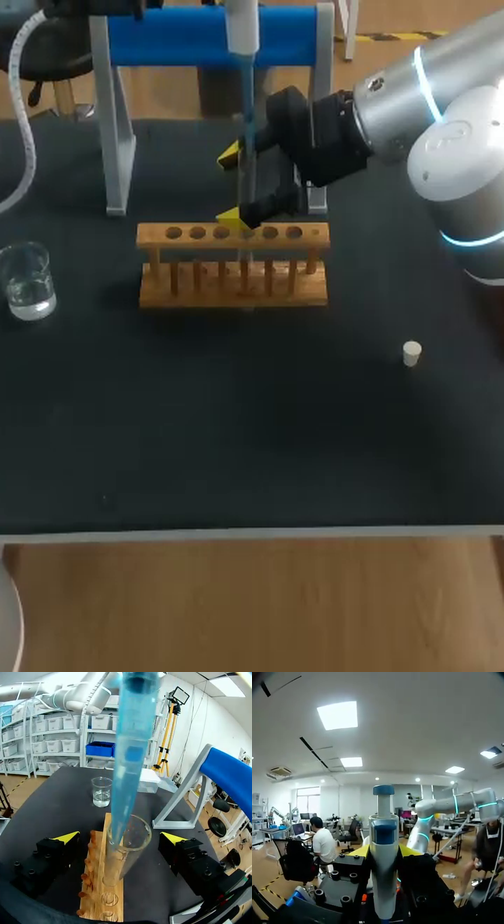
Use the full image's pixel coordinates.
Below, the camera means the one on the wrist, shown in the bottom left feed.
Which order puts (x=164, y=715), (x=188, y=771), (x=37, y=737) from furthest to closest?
(x=188, y=771) → (x=37, y=737) → (x=164, y=715)

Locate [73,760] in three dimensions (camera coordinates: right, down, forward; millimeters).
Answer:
(-970, -688, 1821)

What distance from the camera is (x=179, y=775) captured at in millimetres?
2350

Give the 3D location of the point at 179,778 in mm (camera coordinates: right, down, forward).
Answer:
(1281, -462, 2412)

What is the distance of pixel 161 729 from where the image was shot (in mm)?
1369

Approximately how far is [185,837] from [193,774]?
201 mm

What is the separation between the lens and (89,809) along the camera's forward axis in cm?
34.6

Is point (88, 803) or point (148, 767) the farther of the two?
point (148, 767)

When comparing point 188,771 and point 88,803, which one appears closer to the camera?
point 88,803

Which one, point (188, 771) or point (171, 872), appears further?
point (188, 771)

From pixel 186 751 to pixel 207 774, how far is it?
249.6 centimetres

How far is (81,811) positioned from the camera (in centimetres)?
32.9

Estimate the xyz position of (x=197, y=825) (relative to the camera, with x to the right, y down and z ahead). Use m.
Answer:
(0.273, 0.107, 0.352)

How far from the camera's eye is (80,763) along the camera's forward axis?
171.0cm

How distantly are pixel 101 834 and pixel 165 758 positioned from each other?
189.1 centimetres

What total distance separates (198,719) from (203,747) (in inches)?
27.94

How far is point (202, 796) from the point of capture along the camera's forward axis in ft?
0.861

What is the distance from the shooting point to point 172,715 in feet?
5.169

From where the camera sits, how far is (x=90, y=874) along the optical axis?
0.169 meters

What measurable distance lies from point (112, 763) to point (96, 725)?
81.9cm

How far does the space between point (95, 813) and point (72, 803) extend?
0.315 feet

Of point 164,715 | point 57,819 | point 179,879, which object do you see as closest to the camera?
point 179,879

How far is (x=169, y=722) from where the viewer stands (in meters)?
1.208
